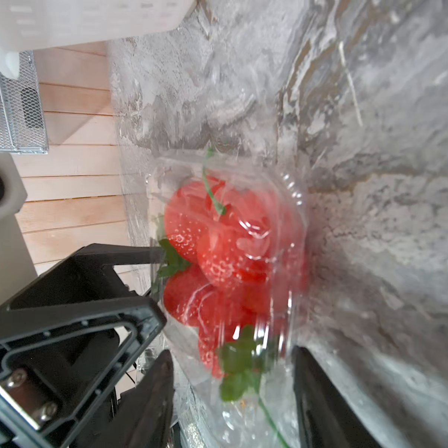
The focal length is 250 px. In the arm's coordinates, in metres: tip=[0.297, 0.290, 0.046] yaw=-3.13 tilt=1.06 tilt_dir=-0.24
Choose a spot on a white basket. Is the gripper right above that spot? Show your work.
White basket: pixel (12, 27)
Spot straight below the gripper: (298, 335)
Error right in the picture ~ -0.099 m
Error up in the picture ~ 0.126 m
Picture right, in the arm's axes = (cos(yaw), sin(yaw)) = (cos(-3.13), sin(-3.13)) = (-1.000, -0.012)
Picture up, in the arm's axes = (-sin(yaw), cos(yaw)) = (0.012, -1.000)
Move = error right * picture right + error up * picture up = -0.099 * (-1.000, -0.012) + 0.126 * (0.012, -1.000) = (0.101, -0.125) m
Goal = tip + move = (0.297, 0.290) + (0.101, -0.125) = (0.398, 0.165) m
Distance to move = sqrt(0.101**2 + (-0.125)**2) = 0.161 m
Lined up (within 0.02 m)? 0.161 >= 0.02, so no
